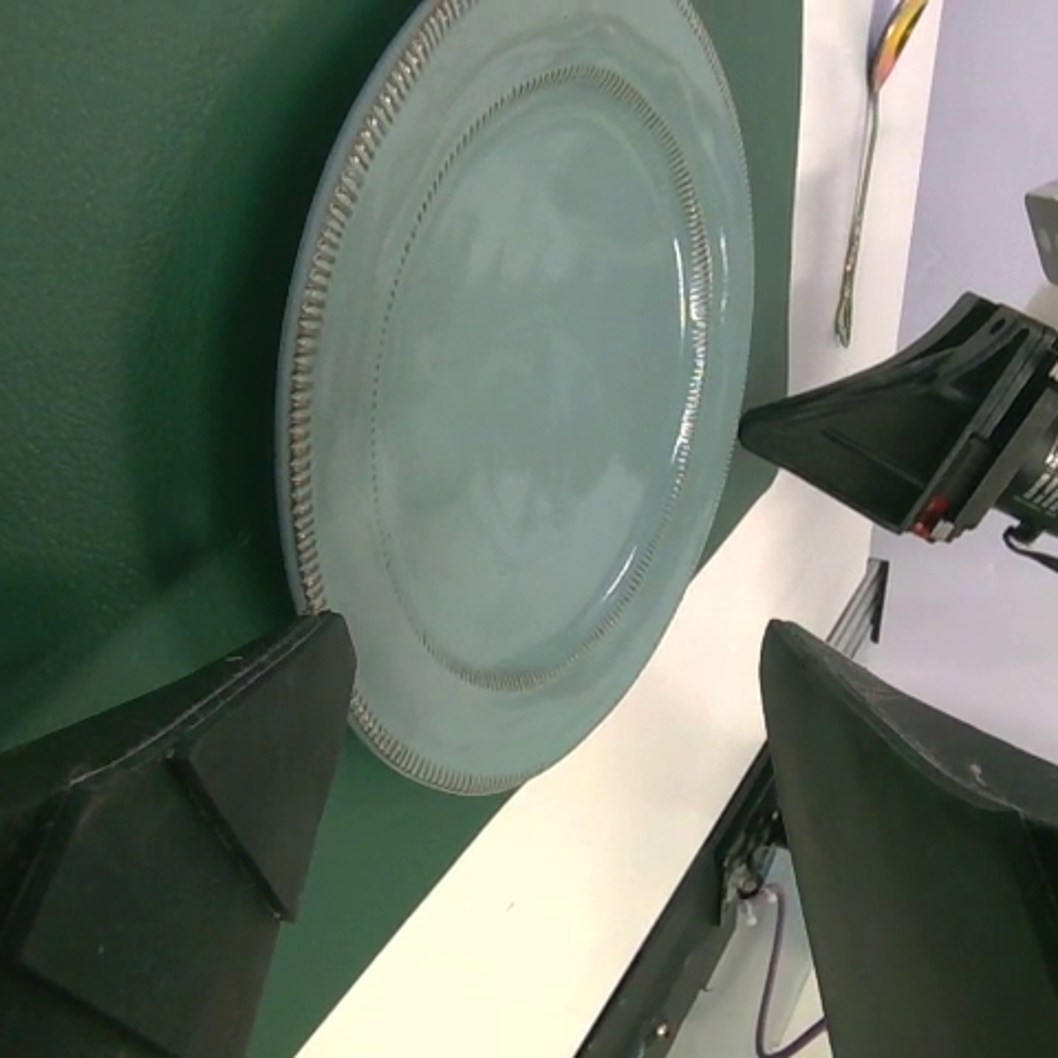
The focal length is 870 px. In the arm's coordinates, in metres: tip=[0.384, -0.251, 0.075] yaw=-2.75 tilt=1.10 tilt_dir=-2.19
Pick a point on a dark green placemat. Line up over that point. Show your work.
Dark green placemat: at (93, 175)
Going straight down, the gripper lands at: (341, 566)
Error right in the picture ≈ -0.028 m
Error up in the picture ≈ 0.073 m
Picture right, in the arm's axes = (cos(yaw), sin(yaw)) = (cos(-2.75), sin(-2.75)) = (-0.924, -0.382)
Picture up, in the arm's axes = (-sin(yaw), cos(yaw)) = (0.382, -0.924)
Move = error right × picture right + error up × picture up = -0.028 × (-0.924, -0.382) + 0.073 × (0.382, -0.924) = (0.054, -0.057) m
Target = tip + move = (0.384, -0.251) + (0.054, -0.057) = (0.438, -0.308) m
Distance to move = √(0.054² + (-0.057)²) = 0.079 m
Lined up already (within 0.02 m)? 0.079 ≥ 0.02, so no
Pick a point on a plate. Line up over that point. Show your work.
Plate: at (519, 309)
Going straight down, the gripper lands at: (341, 566)
Error right in the picture ≈ 0.074 m
Error up in the picture ≈ 0.041 m
Picture right, in the arm's axes = (cos(yaw), sin(yaw)) = (cos(-2.75), sin(-2.75)) = (-0.924, -0.382)
Picture up, in the arm's axes = (-sin(yaw), cos(yaw)) = (0.382, -0.924)
Move = error right × picture right + error up × picture up = 0.074 × (-0.924, -0.382) + 0.041 × (0.382, -0.924) = (-0.053, -0.066) m
Target = tip + move = (0.384, -0.251) + (-0.053, -0.066) = (0.331, -0.317) m
Distance to move = √((-0.053)² + (-0.066)²) = 0.085 m
Lined up already (within 0.02 m)? 0.085 ≥ 0.02, so no
